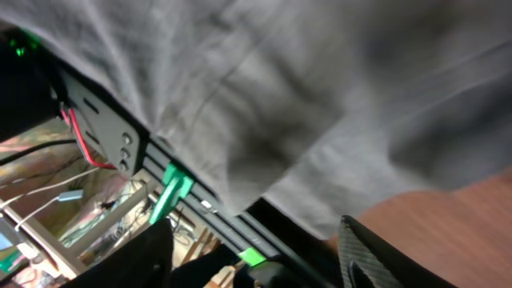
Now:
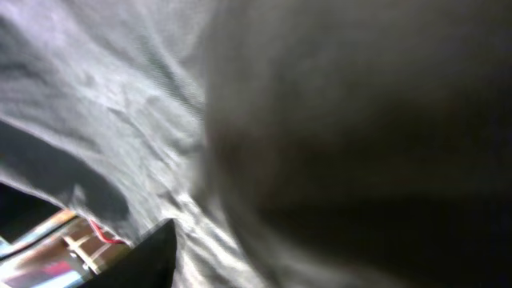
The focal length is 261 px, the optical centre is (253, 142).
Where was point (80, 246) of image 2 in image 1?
[10, 206]
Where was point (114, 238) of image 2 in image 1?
[107, 156]
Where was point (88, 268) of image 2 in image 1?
[20, 230]
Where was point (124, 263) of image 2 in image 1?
on the gripper
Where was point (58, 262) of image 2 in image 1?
out of view
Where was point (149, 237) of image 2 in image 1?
on the gripper
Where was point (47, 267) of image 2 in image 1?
out of view
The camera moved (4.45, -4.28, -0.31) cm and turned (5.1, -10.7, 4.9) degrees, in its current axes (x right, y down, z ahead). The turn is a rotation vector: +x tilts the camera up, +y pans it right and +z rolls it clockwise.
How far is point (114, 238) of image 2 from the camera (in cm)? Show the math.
Match in image 1: (107, 156)
Lens distortion: small
Without the rotation = (107, 156) rotated by (-5.1, 10.7, -4.9) degrees = (167, 187)
Disparity in x = 167 - 114 = 53 px
Pixels from centre = 167 - 253 = -86 px
Depth = (focal length × move right - pixels from centre × move ahead) / disparity = (261 × 4.45 - (-86) × (-0.31)) / 53 = (1161.45 - 26.66) / 53 = 1134.79 / 53 = 21.4 cm
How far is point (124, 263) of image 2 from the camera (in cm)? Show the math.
Match in image 1: it moves with the camera, so can't triangulate
Depth ≈ 6.2 cm
